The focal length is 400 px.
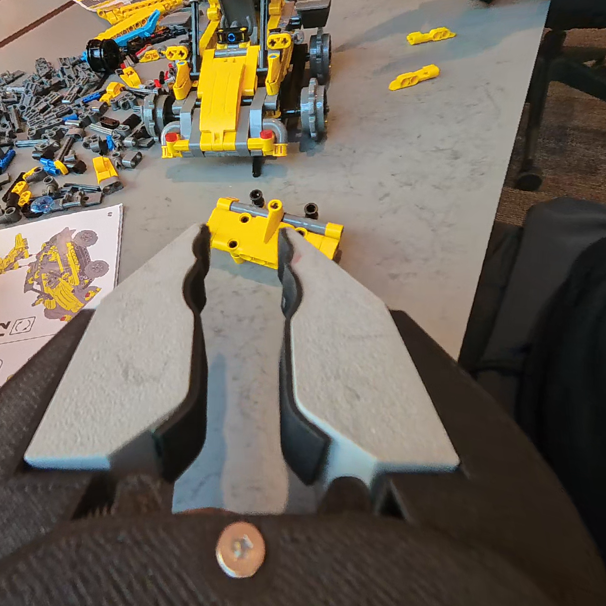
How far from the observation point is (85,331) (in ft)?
0.27

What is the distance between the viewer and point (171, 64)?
356 mm

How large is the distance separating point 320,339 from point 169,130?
0.23 m

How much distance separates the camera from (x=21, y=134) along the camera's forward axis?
1.023ft

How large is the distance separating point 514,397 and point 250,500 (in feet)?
0.58

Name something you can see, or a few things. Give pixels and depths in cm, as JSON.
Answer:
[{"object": "small yellow sub-assembly", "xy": [259, 229], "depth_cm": 21.1}]

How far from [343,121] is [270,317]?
0.576 feet

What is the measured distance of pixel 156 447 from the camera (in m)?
0.07

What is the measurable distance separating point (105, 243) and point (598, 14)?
440 millimetres

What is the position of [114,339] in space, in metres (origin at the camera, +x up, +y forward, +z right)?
(-0.008, 0.082, -0.040)

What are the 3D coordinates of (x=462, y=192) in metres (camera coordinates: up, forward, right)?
(0.067, 0.249, 0.092)

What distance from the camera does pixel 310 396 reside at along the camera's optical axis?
3.02 inches

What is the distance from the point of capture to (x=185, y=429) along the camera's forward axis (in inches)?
2.78

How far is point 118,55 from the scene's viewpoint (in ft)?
1.22

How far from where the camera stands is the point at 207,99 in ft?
0.80
